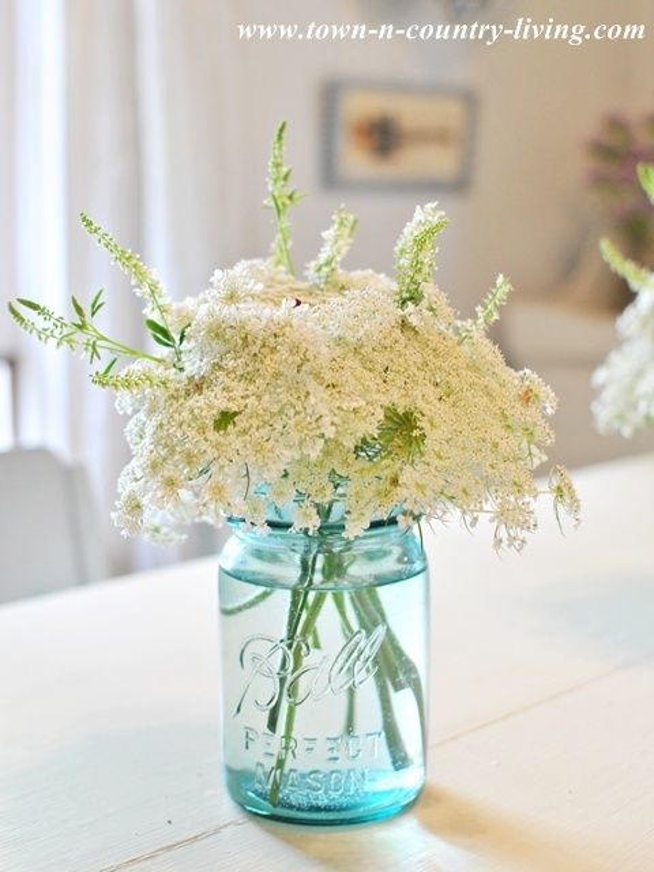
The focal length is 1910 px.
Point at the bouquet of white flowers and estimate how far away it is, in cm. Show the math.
Position in the image: (322, 484)
Endpoints: (284, 130), (354, 816)
Apparent size = sqrt((354 - 284)^2 + (816 - 130)^2) = 690 px
Physical size ≈ 31.0 cm
Depth = focal length * physical size / apparent size = 1910 * 31.0 / 690 = 85.8 cm
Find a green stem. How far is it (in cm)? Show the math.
Position in the image: (290, 702)
Endpoints: (271, 803), (318, 593)
Apparent size = sqrt((318 - 271)^2 + (803 - 593)^2) = 215 px
Physical size ≈ 9.8 cm
Depth = focal length * physical size / apparent size = 1910 * 9.8 / 215 = 87.1 cm
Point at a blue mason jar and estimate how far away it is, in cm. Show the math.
Position in the image: (323, 671)
Endpoints: (323, 523), (326, 823)
Apparent size = sqrt((326 - 323)^2 + (823 - 523)^2) = 300 px
Physical size ≈ 13.8 cm
Depth = focal length * physical size / apparent size = 1910 * 13.8 / 300 = 87.9 cm
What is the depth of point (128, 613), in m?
1.22
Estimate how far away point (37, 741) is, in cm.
99.7
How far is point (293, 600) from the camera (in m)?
0.87
